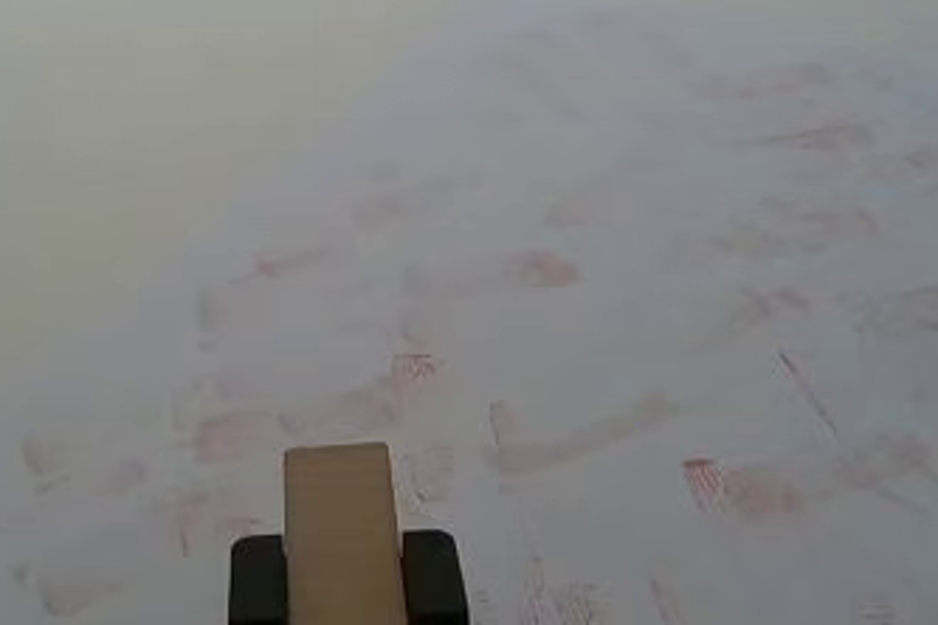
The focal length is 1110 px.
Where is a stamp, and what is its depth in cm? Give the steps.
Location: (347, 598)
Endpoints: (285, 620), (406, 613)
Size in the image = sqrt((406 - 285)^2 + (620 - 613)^2) = 121 px
True size: about 1.8 cm
Distance from the camera = focal length * true size / size in the image = 1110 * 1.8 / 121 = 16.5 cm
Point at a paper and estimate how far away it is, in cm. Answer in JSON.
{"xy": [685, 319], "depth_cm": 25.3}
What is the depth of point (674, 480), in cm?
21.9
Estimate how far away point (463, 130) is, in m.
0.32
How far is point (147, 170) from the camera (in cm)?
30.9
